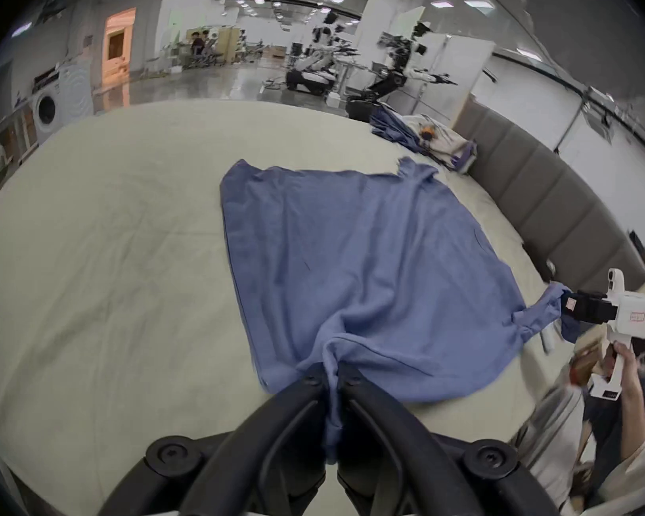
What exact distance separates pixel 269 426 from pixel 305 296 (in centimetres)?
20.1

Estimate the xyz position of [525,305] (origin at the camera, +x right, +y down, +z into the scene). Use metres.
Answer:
(0.447, 0.100, 0.354)

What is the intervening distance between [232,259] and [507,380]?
458 mm

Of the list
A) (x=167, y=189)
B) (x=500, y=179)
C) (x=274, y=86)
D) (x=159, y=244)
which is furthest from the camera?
(x=274, y=86)

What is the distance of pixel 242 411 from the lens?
163mm

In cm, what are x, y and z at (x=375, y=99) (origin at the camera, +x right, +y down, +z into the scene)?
(57.4, -179.8, 210.5)

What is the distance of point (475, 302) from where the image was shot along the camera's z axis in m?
0.342

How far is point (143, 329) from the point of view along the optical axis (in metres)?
0.180

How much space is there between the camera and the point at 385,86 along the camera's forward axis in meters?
1.977

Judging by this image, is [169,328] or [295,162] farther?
[295,162]

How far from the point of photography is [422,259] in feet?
1.208

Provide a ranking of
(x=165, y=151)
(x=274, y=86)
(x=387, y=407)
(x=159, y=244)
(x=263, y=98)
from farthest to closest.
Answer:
(x=274, y=86)
(x=263, y=98)
(x=165, y=151)
(x=159, y=244)
(x=387, y=407)

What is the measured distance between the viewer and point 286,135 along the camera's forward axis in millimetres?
564

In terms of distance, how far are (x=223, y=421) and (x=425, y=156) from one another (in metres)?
1.025

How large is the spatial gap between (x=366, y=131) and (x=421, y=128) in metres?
0.271

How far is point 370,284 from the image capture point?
0.297 m

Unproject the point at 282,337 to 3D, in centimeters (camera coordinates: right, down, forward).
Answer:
(-4.2, 8.0, 21.7)

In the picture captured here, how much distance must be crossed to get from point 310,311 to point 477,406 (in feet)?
0.877

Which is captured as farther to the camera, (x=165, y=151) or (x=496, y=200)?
(x=496, y=200)

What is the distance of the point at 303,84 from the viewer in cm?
301.9

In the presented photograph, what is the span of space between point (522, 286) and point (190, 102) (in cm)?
128.0

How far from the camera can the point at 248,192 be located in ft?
1.148

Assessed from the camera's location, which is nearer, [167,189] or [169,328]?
[169,328]
